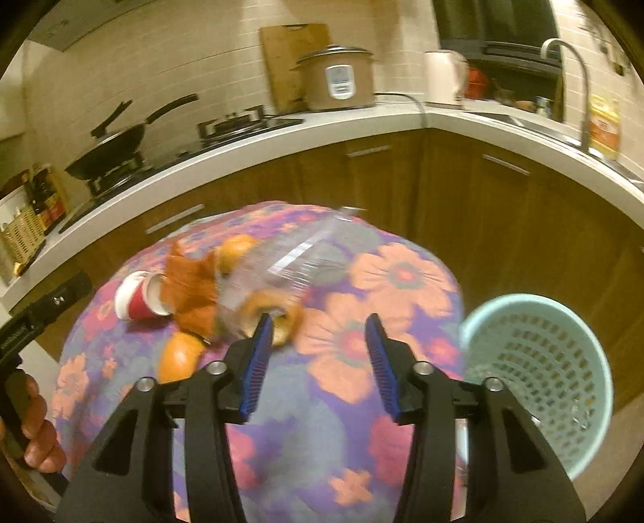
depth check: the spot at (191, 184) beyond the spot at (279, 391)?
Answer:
yep
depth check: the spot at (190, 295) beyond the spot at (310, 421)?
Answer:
yep
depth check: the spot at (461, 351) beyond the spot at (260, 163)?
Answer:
nope
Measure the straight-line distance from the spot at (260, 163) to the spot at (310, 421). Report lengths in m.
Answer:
about 0.482 metres
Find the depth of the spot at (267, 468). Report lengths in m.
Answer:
about 0.129 metres
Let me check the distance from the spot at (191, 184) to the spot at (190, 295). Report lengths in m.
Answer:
about 0.329 metres
